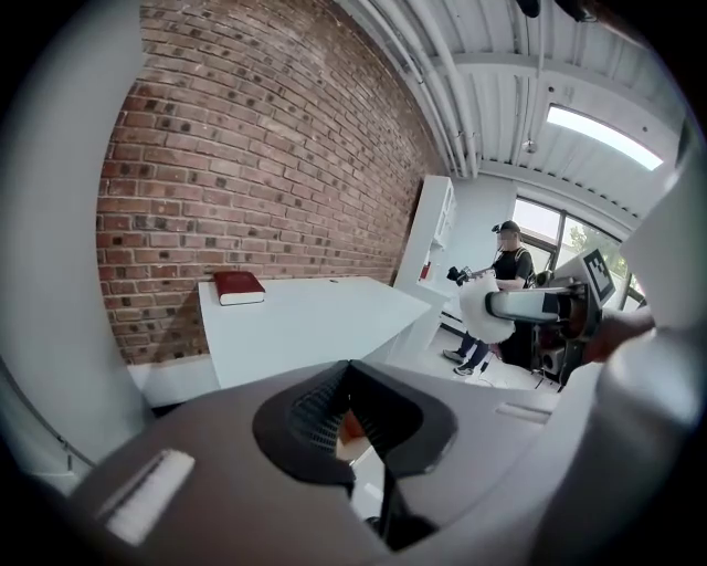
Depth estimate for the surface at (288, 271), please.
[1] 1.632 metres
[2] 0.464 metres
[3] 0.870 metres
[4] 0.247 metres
3
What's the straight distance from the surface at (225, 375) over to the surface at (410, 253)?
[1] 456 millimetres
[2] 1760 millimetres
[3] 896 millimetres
2
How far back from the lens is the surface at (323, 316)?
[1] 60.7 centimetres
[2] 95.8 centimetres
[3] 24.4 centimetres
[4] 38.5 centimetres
1
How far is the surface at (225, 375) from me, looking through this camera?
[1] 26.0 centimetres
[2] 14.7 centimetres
1
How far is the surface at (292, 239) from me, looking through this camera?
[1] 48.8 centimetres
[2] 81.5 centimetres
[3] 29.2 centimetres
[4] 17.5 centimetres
2
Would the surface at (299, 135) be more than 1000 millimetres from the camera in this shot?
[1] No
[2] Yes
1
